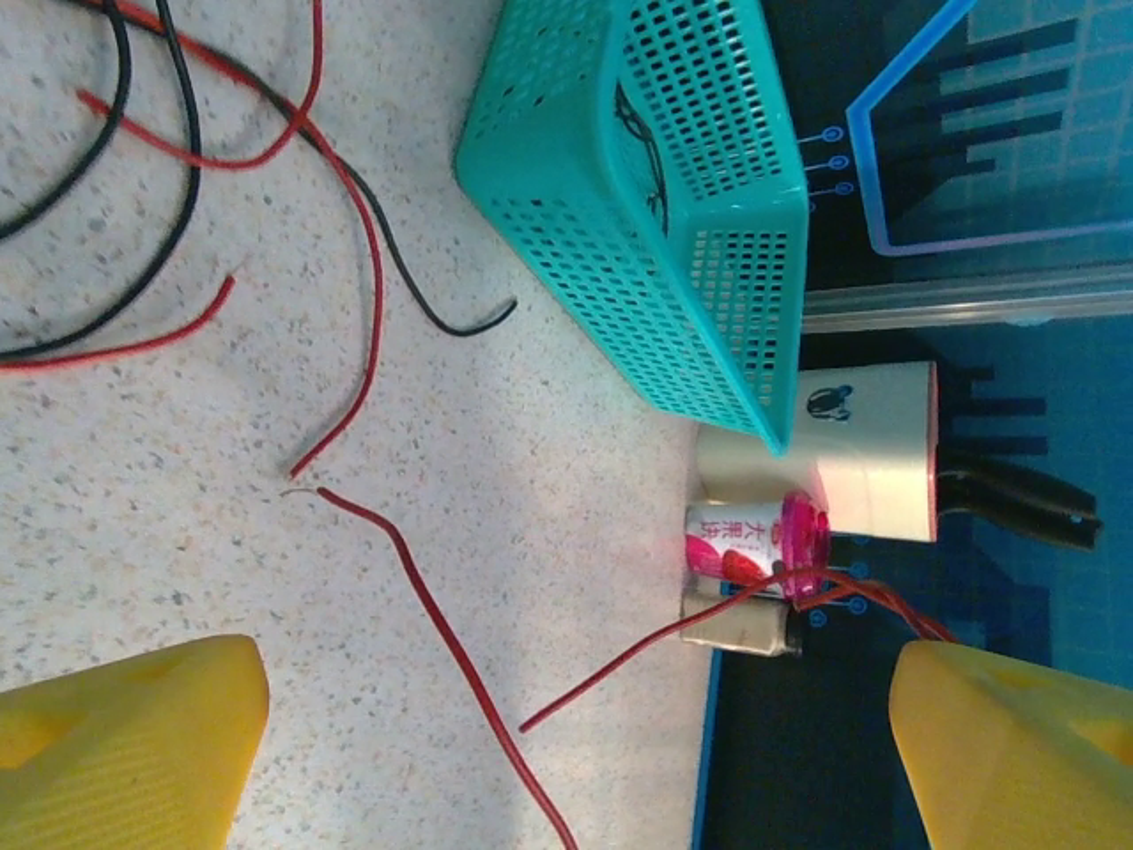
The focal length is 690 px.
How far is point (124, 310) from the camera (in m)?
0.209
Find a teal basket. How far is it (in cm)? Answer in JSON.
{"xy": [698, 257], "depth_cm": 60.7}
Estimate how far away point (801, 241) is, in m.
0.588
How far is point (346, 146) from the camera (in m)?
0.285
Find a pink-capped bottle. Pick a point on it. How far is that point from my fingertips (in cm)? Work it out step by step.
Where the fingertips would meet: pixel (575, 677), depth ~ 9.3 cm
Pink-capped bottle: pixel (740, 544), depth ~ 59.5 cm
Ahead = object depth - fingertip depth = 59.5 - 9.3 = 50.2 cm
Right of the fingertips ~ 15.0 cm
Down from the fingertips ~ 7.0 cm
Total distance = sqrt(ahead**2 + right**2 + down**2) = sqrt(50.2**2 + 15.0**2 + 7.0**2) = 52.9 cm
